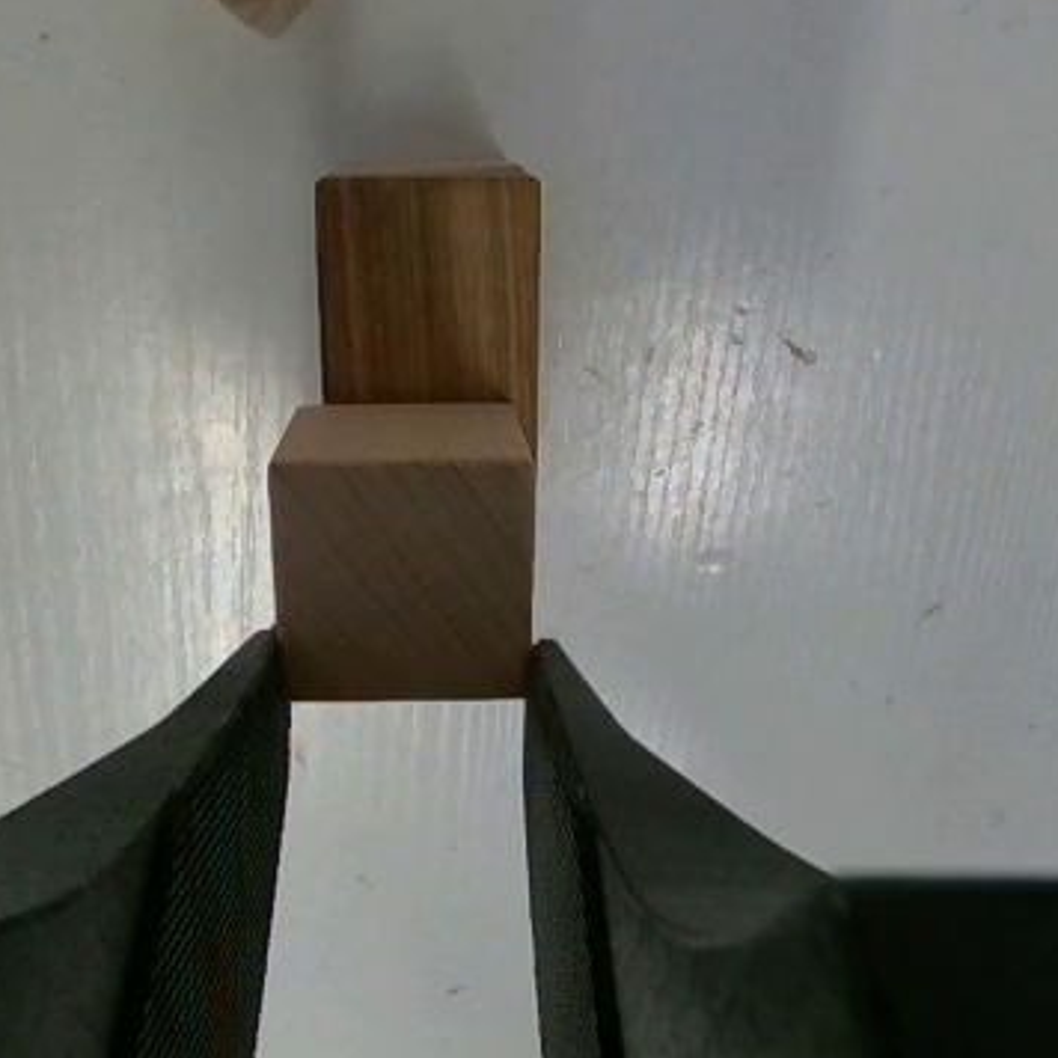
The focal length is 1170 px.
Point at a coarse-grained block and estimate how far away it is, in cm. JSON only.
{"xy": [402, 500], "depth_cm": 13.4}
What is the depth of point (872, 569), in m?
0.22
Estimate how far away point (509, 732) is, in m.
0.23
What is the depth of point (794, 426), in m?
0.21
